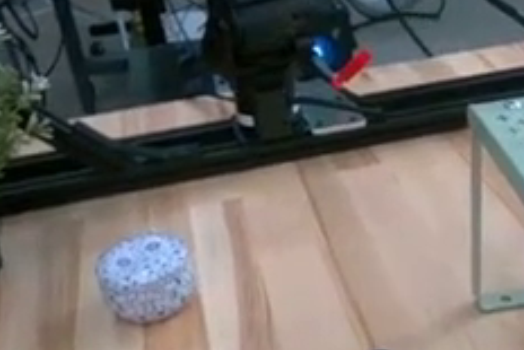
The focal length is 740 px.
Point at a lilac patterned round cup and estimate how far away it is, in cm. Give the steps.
Position in the image: (143, 269)
Edge pixels: (102, 293), (190, 264)
Size in the image = √((190 − 102)² + (293 − 264)²) = 93 px
Actual size ≈ 5.9 cm
Depth = focal length × actual size ÷ size in the image = 740 × 5.9 ÷ 93 = 46.9 cm
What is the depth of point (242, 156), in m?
0.66
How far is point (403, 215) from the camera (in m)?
0.58
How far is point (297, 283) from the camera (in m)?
0.52
